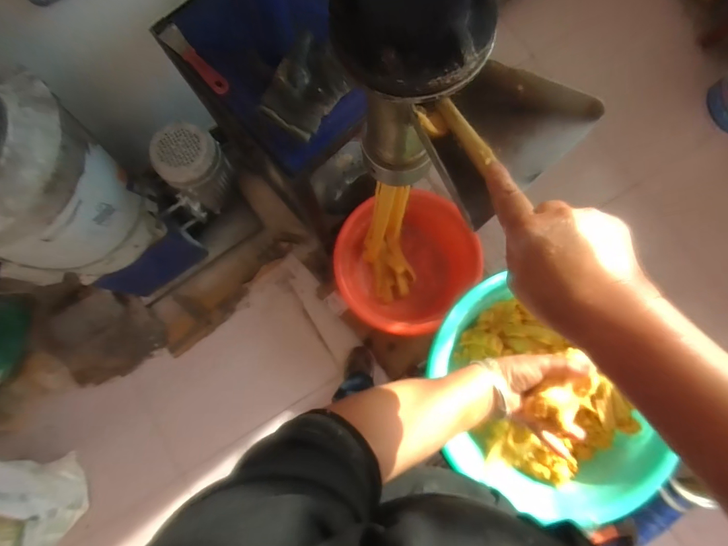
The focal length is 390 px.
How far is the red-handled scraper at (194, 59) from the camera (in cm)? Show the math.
Edge pixels: (164, 29), (227, 92)
True span ≈ 16.6 cm
Span in pixels = sqrt((227 - 164)^2 + (92 - 29)^2) = 89 px
Depth = focal length * true span / span in pixels = 390 * 16.6 / 89 = 72.7 cm
